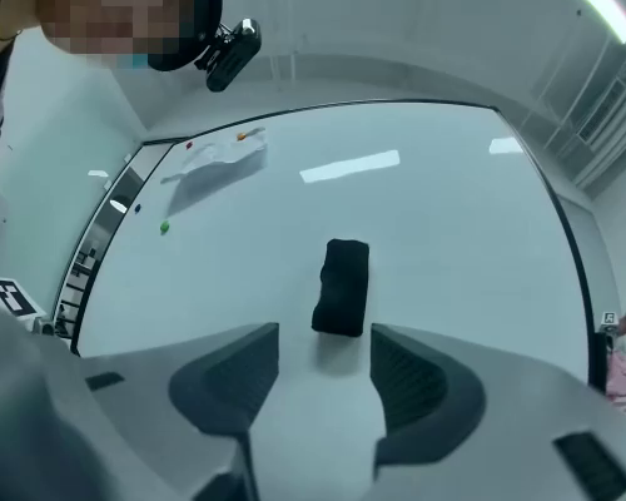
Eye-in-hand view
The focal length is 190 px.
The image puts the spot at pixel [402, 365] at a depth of 7.9 centimeters.
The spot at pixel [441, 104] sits 35.8 centimeters from the camera.
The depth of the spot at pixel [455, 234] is 22.9 centimeters.
